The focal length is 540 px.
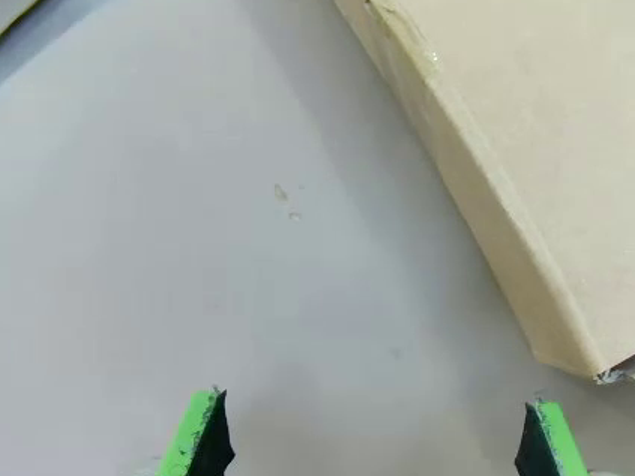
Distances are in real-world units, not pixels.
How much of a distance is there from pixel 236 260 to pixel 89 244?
0.284 ft

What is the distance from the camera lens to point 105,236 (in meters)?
0.275

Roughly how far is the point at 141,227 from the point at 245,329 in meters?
0.077

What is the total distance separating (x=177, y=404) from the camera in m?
0.252

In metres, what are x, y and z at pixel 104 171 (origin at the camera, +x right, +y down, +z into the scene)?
(-0.116, -0.037, 0.281)

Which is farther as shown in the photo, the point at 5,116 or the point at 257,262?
the point at 5,116

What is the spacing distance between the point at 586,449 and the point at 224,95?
24.7cm

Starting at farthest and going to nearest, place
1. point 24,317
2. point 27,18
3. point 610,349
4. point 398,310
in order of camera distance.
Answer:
point 27,18 → point 24,317 → point 398,310 → point 610,349

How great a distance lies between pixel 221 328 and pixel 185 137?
10.0 centimetres

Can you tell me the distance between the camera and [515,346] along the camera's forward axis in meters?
0.226

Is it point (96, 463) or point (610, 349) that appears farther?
point (96, 463)

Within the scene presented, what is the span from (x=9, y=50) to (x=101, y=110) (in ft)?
4.937

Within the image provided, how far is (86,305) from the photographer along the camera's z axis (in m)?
0.271

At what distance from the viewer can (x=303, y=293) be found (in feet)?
0.815

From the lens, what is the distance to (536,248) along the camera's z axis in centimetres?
12.7

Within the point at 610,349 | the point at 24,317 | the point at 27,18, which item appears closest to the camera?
the point at 610,349

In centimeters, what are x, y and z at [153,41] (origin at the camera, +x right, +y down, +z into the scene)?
(-9.4, -11.3, 28.9)

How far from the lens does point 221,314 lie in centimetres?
25.5

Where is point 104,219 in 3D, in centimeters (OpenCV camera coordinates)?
(-11.4, -1.1, 27.7)

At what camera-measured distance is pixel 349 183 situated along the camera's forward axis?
0.253 m

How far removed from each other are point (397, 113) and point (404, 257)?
6.9 cm

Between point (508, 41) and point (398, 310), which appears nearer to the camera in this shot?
point (508, 41)

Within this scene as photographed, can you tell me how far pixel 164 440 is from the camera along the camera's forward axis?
250 mm
